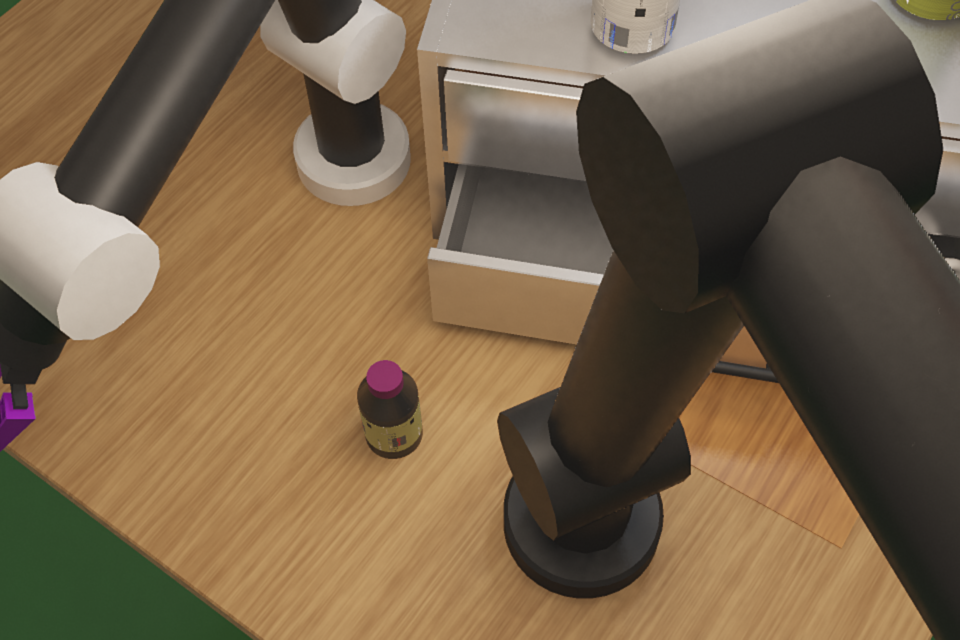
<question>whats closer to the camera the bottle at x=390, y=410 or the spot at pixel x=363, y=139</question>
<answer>the bottle at x=390, y=410</answer>
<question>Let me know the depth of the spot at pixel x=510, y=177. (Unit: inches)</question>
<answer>49.0 in</answer>
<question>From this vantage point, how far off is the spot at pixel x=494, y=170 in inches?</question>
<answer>49.2 in</answer>
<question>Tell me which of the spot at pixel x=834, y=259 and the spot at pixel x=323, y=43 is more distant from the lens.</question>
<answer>the spot at pixel x=323, y=43</answer>
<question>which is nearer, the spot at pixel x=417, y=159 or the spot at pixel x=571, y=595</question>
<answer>the spot at pixel x=571, y=595</answer>
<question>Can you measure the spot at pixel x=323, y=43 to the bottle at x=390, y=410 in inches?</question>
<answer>12.8 in</answer>
